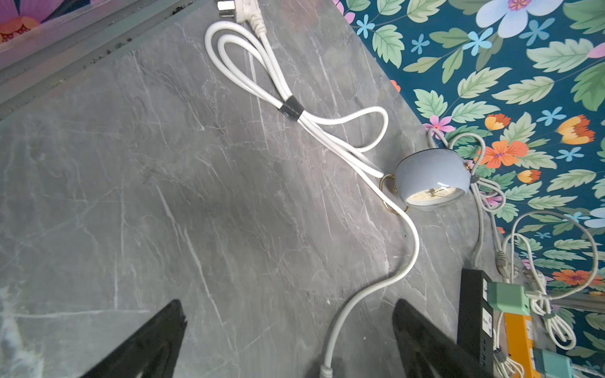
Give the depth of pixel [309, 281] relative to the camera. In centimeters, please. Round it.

23 cm

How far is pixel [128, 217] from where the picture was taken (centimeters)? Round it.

16 cm

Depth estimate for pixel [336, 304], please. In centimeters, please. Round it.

24 cm

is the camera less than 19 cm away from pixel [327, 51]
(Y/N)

N

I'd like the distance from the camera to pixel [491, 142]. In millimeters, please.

443 mm

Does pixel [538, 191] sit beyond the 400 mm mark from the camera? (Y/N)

Y

